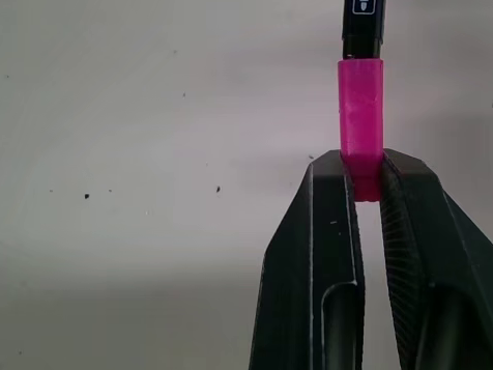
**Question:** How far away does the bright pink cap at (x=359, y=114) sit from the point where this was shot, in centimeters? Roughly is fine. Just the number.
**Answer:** 9

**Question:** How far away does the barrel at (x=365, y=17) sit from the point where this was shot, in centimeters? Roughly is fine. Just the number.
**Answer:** 10

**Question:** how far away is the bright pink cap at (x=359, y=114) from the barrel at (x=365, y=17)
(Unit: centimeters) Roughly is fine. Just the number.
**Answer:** 2

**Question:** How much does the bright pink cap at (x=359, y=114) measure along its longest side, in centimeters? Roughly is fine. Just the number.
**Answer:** 3

